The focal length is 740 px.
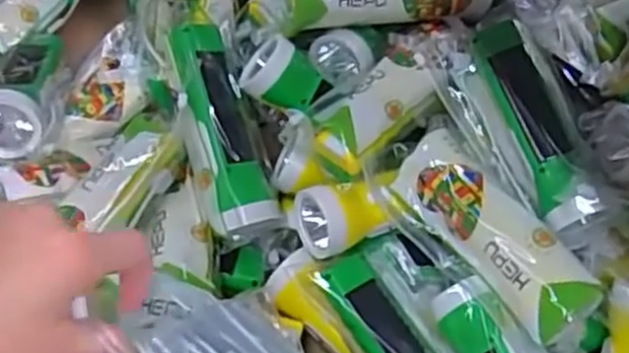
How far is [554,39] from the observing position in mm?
629

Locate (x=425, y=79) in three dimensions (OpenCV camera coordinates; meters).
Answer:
(0.088, -0.077, 0.581)

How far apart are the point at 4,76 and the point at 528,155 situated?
0.423 meters

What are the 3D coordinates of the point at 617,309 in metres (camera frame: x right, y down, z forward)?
(0.204, 0.089, 0.486)

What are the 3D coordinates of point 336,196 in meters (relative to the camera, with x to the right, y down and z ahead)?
(0.017, 0.015, 0.551)

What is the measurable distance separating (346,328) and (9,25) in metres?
0.436

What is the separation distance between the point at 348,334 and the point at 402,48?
0.229m

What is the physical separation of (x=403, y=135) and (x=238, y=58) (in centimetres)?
16.8

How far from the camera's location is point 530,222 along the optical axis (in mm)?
500

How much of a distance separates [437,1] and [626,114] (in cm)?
17.5

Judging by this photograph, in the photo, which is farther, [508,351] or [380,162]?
[380,162]

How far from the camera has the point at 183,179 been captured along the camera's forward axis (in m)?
0.588

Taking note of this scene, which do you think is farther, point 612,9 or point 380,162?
point 612,9

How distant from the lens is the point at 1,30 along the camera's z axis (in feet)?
2.334

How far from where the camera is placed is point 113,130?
0.620 m

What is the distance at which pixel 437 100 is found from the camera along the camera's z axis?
0.591 m

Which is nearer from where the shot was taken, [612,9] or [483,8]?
[483,8]

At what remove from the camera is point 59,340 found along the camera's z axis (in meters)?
0.327

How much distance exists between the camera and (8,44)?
0.705 m

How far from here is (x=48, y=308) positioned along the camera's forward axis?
0.320 m

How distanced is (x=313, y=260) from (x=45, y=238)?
26.8cm

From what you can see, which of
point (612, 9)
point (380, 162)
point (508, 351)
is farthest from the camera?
point (612, 9)

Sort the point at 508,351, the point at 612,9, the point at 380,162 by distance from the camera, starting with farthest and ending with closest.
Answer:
the point at 612,9 → the point at 380,162 → the point at 508,351
